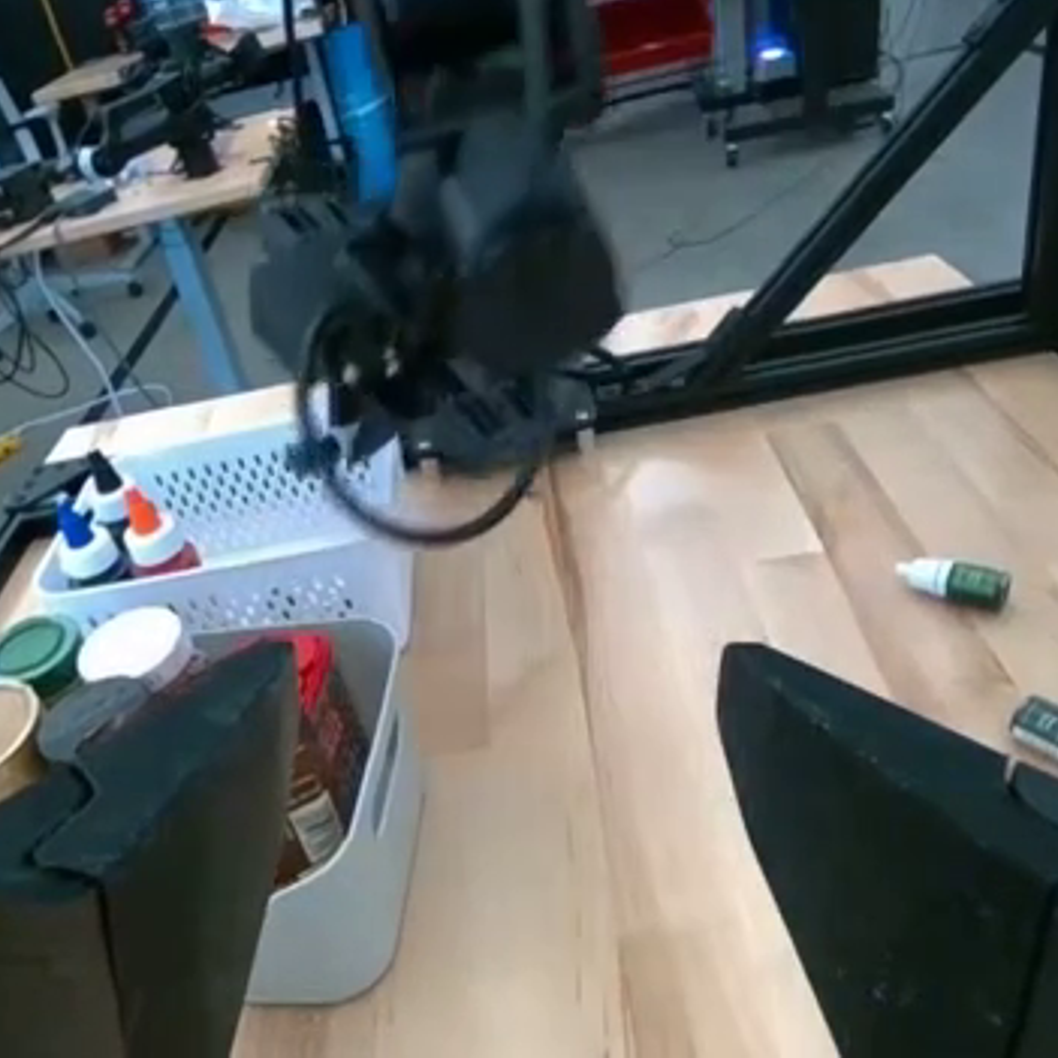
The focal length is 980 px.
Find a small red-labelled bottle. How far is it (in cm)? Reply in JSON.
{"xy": [161, 550], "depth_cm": 50.0}
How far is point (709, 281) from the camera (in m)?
2.955
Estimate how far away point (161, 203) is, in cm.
188.3
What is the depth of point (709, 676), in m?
0.465
